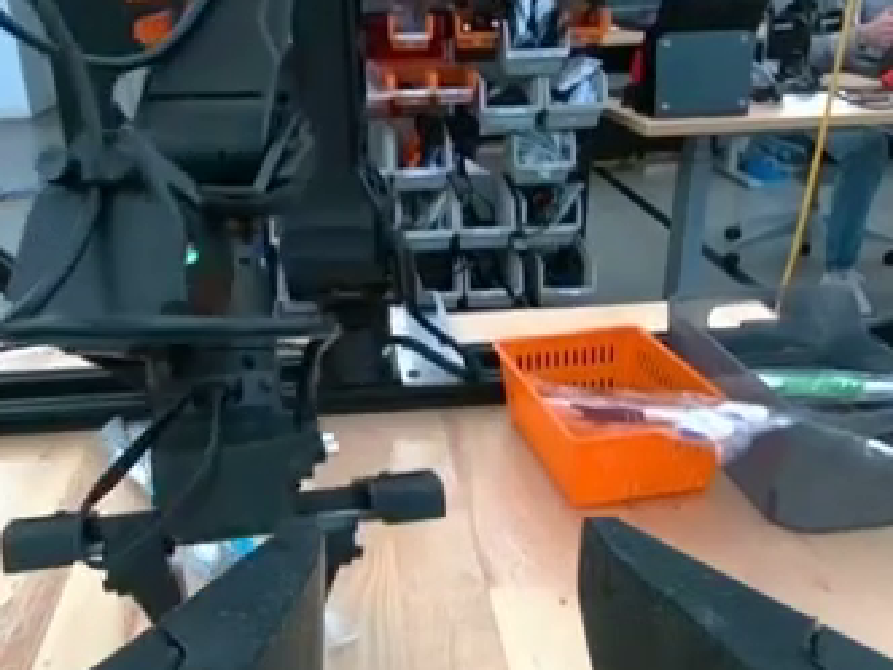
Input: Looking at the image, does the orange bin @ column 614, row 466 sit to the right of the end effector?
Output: yes
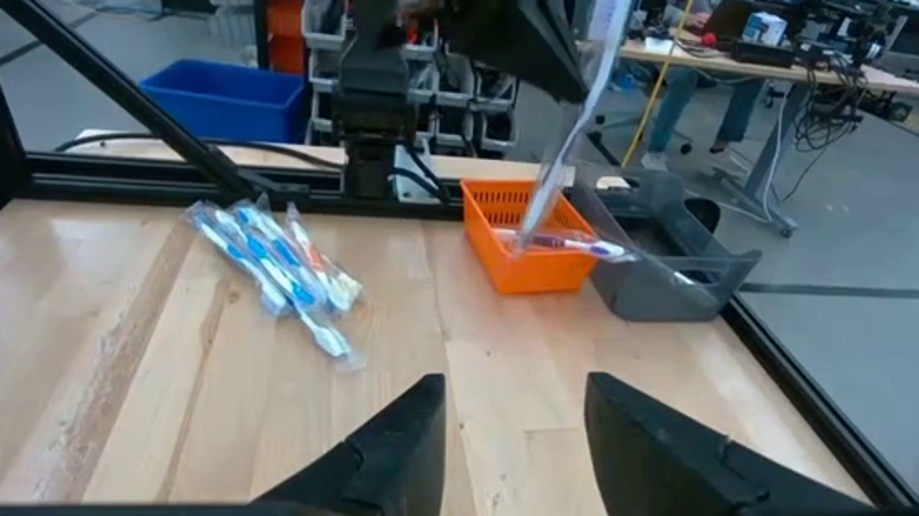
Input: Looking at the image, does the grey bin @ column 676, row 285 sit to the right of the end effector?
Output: yes
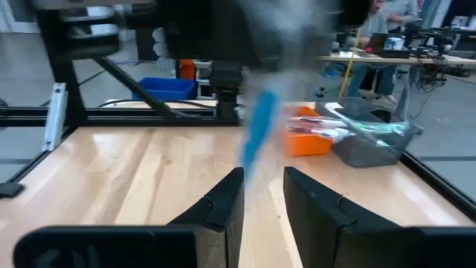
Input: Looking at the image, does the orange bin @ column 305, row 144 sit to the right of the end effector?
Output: yes
